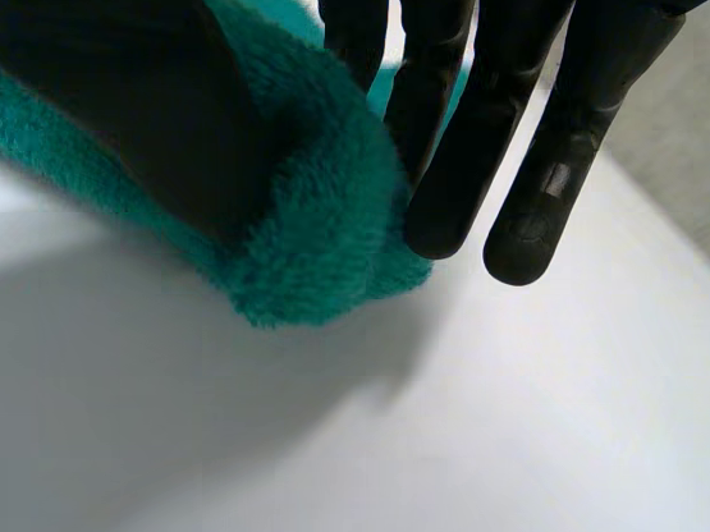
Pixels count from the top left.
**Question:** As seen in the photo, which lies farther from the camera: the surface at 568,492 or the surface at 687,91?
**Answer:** The surface at 687,91.

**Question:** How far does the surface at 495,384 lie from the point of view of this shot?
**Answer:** 7.5 inches.

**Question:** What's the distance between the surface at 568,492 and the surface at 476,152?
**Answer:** 5.2 inches.

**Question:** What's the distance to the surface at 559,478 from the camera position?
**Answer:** 7.1 inches.

